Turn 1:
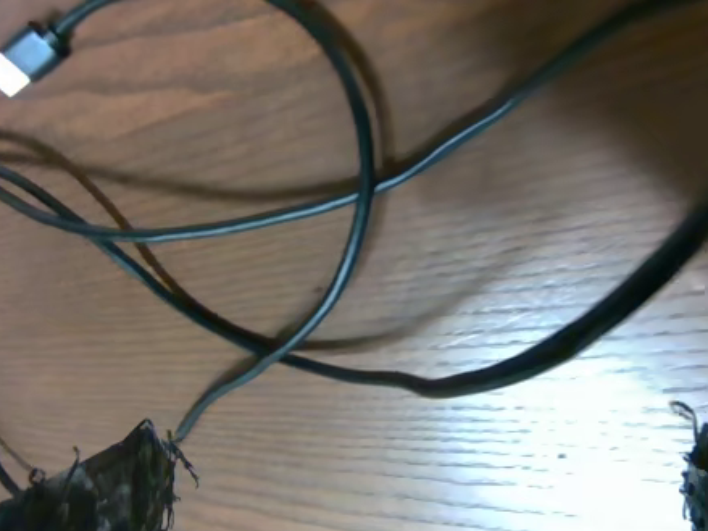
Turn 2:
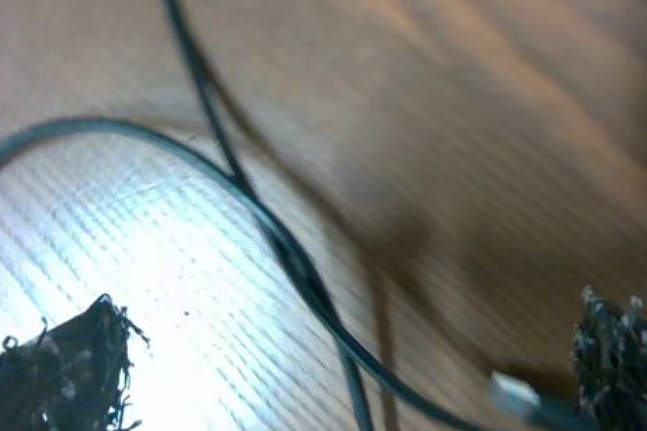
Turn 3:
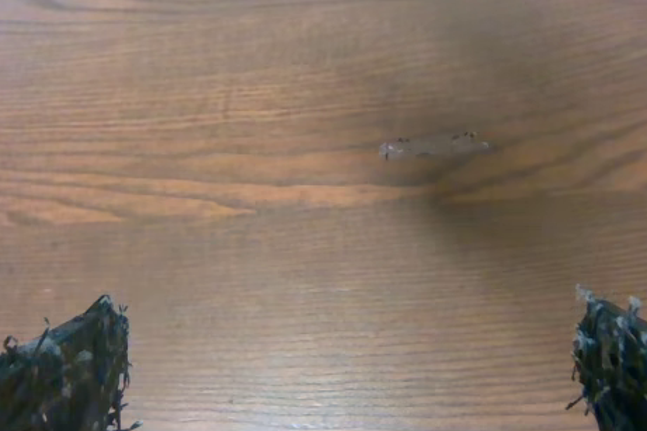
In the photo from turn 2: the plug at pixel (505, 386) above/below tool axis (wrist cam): 5.9 centimetres down
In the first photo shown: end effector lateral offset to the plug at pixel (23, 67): 15.1 centimetres to the left
